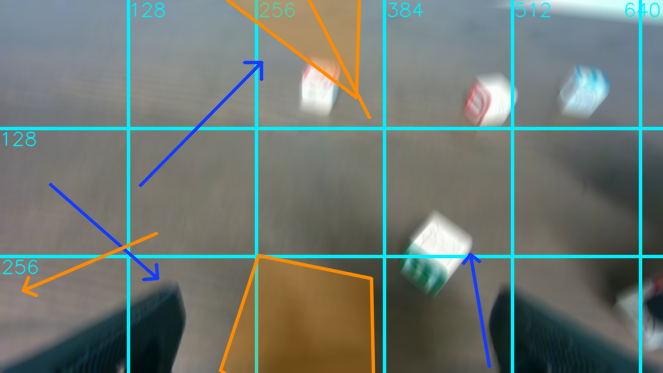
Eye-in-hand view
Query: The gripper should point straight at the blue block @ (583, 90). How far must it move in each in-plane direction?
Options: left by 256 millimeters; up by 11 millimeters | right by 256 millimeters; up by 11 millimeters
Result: right by 256 millimeters; up by 11 millimeters
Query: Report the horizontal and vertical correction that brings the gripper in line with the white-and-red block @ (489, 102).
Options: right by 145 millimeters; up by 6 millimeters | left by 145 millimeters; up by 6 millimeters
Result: right by 145 millimeters; up by 6 millimeters
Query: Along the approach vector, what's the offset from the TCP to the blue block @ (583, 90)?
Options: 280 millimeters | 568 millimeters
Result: 280 millimeters
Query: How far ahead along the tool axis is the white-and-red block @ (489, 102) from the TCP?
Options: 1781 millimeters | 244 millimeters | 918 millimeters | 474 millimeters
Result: 244 millimeters
